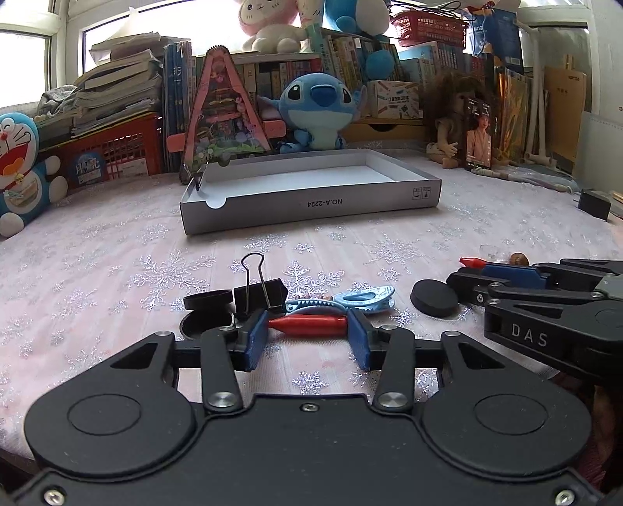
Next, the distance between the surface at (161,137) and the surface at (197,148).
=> 13.6 cm
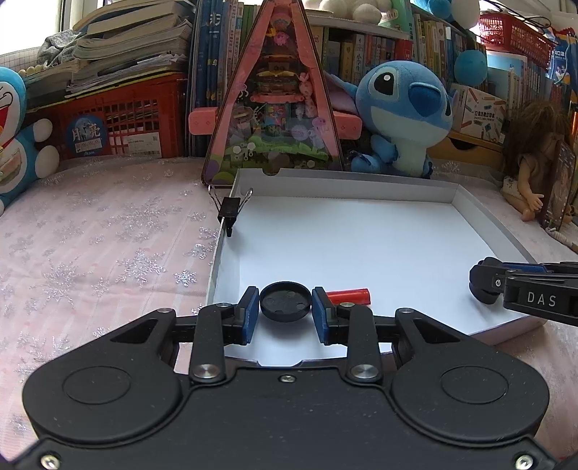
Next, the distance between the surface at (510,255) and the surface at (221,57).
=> 46.5 cm
